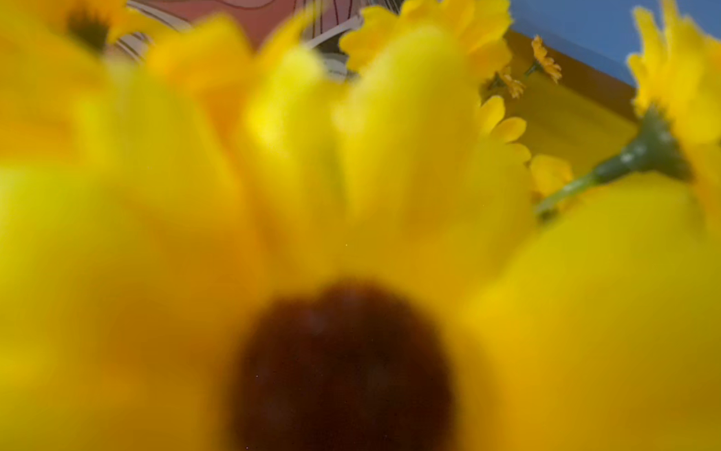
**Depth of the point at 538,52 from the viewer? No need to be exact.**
0.34 meters

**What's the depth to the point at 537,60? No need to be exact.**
0.34 meters

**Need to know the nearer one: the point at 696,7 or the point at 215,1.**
The point at 696,7

